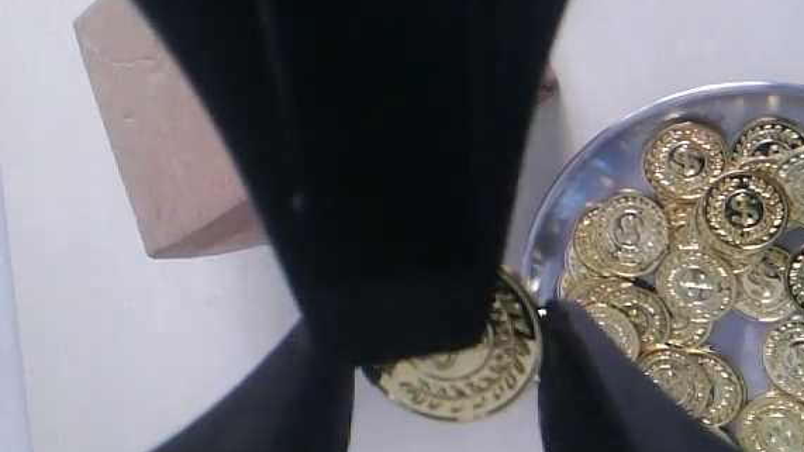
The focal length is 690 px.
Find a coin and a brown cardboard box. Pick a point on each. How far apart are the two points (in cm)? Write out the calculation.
Coin: pixel (473, 376), depth ~ 12.0 cm
Brown cardboard box: pixel (154, 141), depth ~ 33.1 cm
Gap across the image ~ 15.2 cm
Depth gap = 33.1 - 12.0 = 21.1 cm
Total distance = sqrt(gap across the image**2 + depth gap**2) = sqrt(15.2**2 + 21.1**2) = 26.0 cm
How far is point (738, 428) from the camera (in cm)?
30.6
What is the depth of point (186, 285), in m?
0.471
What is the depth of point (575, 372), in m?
0.094
